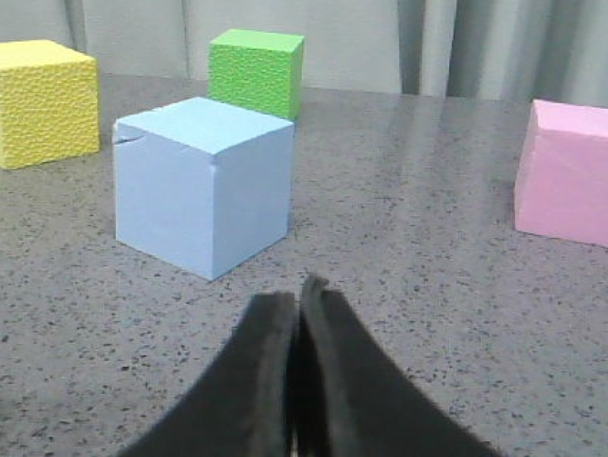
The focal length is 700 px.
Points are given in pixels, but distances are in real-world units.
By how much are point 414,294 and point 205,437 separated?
24.7 centimetres

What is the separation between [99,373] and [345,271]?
124mm

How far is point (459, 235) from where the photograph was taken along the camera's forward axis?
1.221 ft

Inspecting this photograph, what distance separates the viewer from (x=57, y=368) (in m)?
0.25

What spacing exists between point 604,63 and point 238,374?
2.099 ft

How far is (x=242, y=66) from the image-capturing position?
19.17 inches

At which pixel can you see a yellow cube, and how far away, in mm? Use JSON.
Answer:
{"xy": [29, 102], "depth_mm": 396}

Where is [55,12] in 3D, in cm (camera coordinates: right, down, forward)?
(-21.7, -18.8, 59.8)

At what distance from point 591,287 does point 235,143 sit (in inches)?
7.02

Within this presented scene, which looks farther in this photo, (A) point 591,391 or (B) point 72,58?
(B) point 72,58

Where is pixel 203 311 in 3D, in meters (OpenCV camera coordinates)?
(-0.041, 0.034, 0.288)

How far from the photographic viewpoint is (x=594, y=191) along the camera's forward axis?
0.36 metres

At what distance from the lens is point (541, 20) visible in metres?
0.65

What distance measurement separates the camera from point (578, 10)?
64.0 centimetres

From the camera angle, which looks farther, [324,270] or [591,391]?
[324,270]

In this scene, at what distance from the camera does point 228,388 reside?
87mm

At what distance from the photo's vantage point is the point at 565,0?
2.113ft
